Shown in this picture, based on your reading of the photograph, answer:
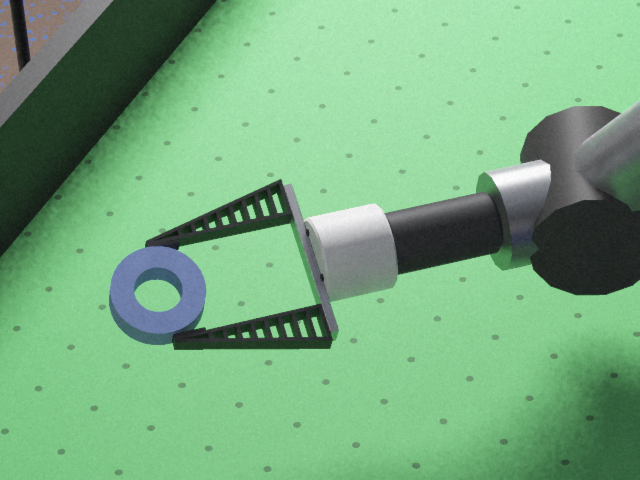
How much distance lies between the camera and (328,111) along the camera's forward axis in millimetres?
1983

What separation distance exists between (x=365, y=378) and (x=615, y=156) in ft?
0.81

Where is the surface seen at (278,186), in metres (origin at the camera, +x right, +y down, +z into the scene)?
(-0.028, -0.036, 1.706)

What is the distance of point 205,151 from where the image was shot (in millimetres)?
1951

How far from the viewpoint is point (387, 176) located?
192.5cm

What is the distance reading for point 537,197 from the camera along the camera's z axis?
169.1 cm

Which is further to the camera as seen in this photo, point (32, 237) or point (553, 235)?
point (32, 237)

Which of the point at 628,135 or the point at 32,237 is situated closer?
the point at 628,135

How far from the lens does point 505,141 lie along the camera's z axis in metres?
1.95

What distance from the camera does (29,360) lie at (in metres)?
1.79

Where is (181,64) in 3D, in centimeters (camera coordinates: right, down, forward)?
(-11.1, -14.1, 203.1)

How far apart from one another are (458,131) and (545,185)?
274 mm

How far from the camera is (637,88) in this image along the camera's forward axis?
1.99m

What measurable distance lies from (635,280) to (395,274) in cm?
16.9

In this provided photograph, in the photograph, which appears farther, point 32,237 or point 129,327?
point 32,237

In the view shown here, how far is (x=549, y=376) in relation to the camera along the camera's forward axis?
176.5cm

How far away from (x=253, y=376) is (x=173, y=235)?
0.465ft

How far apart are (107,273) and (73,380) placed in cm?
11.0

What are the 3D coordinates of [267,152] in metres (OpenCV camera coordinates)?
(-0.041, -0.068, 1.949)

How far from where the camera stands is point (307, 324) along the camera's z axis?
5.462ft

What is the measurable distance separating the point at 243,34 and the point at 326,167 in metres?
0.18
